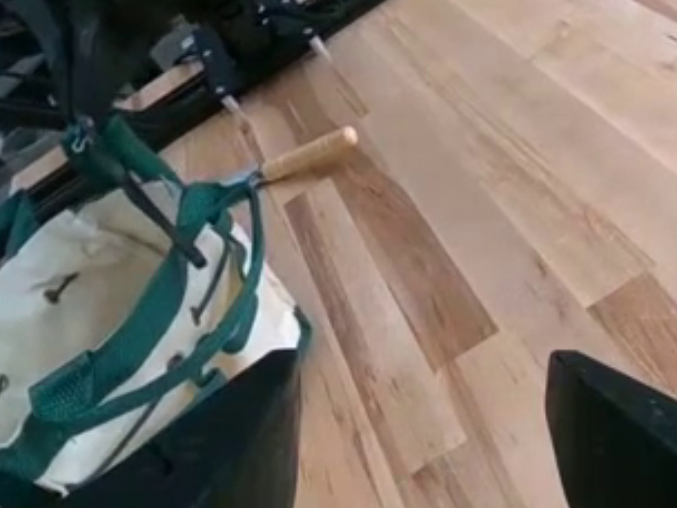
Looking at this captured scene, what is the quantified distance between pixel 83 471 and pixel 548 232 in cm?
28.3

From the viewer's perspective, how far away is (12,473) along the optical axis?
1.002ft

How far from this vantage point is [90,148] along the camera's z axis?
0.38 meters

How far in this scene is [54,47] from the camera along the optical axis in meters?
0.39

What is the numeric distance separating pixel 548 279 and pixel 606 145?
0.11 meters

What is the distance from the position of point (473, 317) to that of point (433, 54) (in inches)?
11.83

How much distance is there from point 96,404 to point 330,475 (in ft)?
0.46

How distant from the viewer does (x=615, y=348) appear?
355 millimetres

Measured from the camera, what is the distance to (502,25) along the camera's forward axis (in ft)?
1.97

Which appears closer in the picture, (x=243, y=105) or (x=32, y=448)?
(x=32, y=448)

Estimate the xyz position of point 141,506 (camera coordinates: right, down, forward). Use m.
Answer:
(-0.017, 0.022, 0.062)

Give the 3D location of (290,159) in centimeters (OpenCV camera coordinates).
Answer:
(-3.9, -7.8, 59.7)

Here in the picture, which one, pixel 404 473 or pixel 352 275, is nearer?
pixel 404 473

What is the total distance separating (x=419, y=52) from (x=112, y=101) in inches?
12.99

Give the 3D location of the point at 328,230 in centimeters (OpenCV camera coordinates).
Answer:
(-0.7, -1.7, 53.7)

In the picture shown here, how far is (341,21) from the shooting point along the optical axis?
751 mm

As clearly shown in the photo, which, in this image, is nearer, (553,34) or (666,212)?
(666,212)

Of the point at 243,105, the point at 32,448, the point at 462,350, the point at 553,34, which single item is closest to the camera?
the point at 32,448

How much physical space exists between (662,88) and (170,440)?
0.46 metres

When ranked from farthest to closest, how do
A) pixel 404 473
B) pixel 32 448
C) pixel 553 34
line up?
pixel 553 34, pixel 404 473, pixel 32 448

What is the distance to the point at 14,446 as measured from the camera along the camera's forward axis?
30.6cm

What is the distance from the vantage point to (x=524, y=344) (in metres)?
0.38

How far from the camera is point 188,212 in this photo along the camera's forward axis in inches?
13.59
